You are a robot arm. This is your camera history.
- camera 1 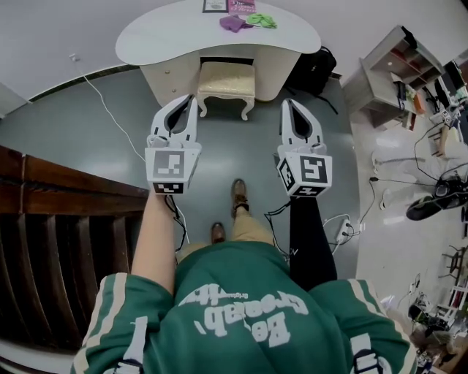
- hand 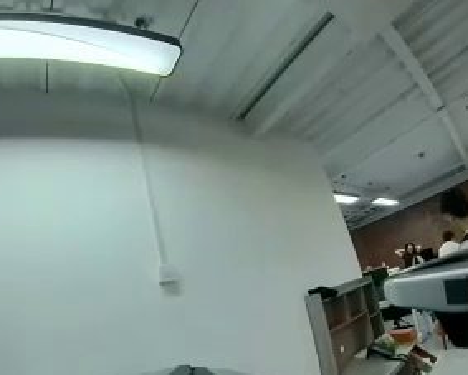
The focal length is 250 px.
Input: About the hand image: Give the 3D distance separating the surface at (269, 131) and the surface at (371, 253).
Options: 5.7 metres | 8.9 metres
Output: 5.7 metres
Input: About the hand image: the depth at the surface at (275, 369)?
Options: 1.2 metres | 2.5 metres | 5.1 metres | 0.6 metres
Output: 1.2 metres
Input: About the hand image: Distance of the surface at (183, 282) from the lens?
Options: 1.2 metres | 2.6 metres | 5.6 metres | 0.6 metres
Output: 1.2 metres
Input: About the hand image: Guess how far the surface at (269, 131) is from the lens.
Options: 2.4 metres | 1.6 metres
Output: 2.4 metres
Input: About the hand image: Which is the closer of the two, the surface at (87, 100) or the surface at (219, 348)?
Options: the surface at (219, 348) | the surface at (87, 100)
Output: the surface at (219, 348)
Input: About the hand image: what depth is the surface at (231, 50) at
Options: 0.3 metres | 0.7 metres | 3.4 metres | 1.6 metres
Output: 1.6 metres
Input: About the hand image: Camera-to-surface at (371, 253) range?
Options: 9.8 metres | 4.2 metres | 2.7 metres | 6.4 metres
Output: 6.4 metres
